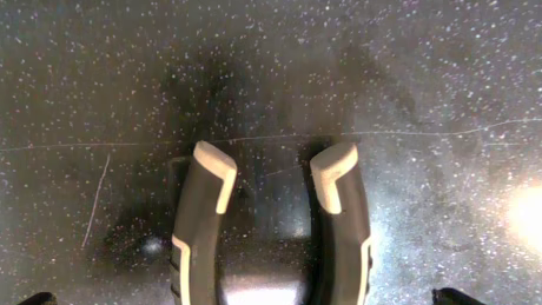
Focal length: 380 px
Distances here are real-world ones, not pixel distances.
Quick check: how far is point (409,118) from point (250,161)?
0.049 m

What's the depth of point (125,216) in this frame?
0.108 m

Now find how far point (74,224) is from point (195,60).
0.059 m

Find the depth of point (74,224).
0.106 m

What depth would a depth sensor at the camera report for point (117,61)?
0.101 m

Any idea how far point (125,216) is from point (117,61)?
0.044 m

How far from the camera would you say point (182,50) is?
0.104 m

